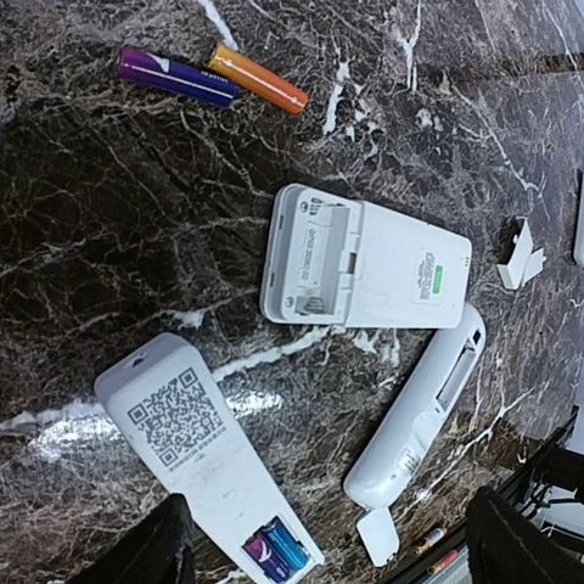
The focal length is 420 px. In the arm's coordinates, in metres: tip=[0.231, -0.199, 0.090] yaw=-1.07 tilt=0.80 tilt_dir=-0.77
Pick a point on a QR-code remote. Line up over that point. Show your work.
QR-code remote: at (192, 450)
Spot straight below the gripper: (213, 432)
Error right in the picture ~ -0.009 m
Error up in the picture ~ -0.004 m
Picture right, in the arm's axes = (cos(yaw), sin(yaw)) = (cos(-1.07), sin(-1.07)) = (0.480, -0.877)
Picture up, in the arm's axes = (-sin(yaw), cos(yaw)) = (0.877, 0.480)
Move = error right * picture right + error up * picture up = -0.009 * (0.480, -0.877) + (-0.004) * (0.877, 0.480) = (-0.008, 0.006) m
New position = tip + move = (0.231, -0.199) + (-0.008, 0.006) = (0.223, -0.193) m
Distance to move = sqrt((-0.008)**2 + 0.006**2) = 0.010 m
Lined up to begin with (within 0.02 m)? 0.010 < 0.02, so yes
